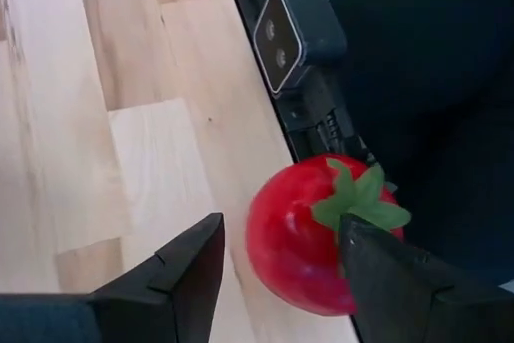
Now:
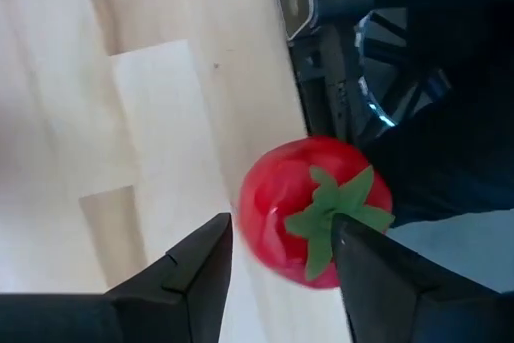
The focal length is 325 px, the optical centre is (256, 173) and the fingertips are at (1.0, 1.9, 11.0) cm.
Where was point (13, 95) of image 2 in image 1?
[1, 147]
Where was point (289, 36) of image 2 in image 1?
[275, 89]
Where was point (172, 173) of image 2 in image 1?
[165, 222]
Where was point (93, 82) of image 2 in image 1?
[89, 134]
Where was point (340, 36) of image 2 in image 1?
[324, 76]
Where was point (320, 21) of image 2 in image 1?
[307, 61]
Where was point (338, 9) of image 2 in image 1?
[321, 50]
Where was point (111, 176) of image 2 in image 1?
[97, 227]
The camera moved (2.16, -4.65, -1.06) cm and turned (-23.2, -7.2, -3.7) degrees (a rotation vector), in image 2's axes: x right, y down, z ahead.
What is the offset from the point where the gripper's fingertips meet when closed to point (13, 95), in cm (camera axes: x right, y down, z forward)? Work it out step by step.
Same point in image 1: (1, 147)
Lens distortion: small
Corrected for the turn = (1, 147) rotated by (23.2, 7.2, 3.7) degrees = (41, -6)
Shift in y = -6 - 95 = -101 px
Pixels from centre = -6 - 173 = -179 px
Depth = (focal length * move down - pixels from centre * move ahead) / shift = (325 * (-4.65) - (-179) * (-1.06)) / (-101) = (-1511.25 - 189.74) / (-101) = -1700.99 / (-101) = 16.8 cm
Right of the camera ~ -12.7 cm
Down from the camera ~ -4.1 cm
From the fingertips = (right, down, depth) - fingertips = (-12.7, -4.1, 16.8) - (1.0, 1.9, 11.0) = (-13.7, -6.0, 5.8) cm
Between the fingers? no
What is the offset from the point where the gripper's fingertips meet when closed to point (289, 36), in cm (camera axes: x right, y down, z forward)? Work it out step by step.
Same point in image 1: (275, 89)
Lens distortion: small
Corrected for the turn = (275, 89) rotated by (23.2, 7.2, 3.7) degrees = (338, -78)
Shift in y = -78 - 36 = -114 px
Pixels from centre = -78 - 173 = -251 px
Depth = (focal length * move down - pixels from centre * move ahead) / shift = (325 * (-4.65) - (-251) * (-1.06)) / (-114) = (-1511.25 - 266.06) / (-114) = -1777.31 / (-114) = 15.6 cm
Right of the camera = (x - centre x) * depth / focal length = (289 - 256) * 15.6 / 325 = 1.6 cm
Down from the camera = (y - centre y) * depth / focal length = (36 - 173) * 15.6 / 325 = -6.6 cm
From the fingertips = (right, down, depth) - fingertips = (1.6, -6.6, 15.6) - (1.0, 1.9, 11.0) = (0.6, -8.5, 4.6) cm
Between the fingers? no
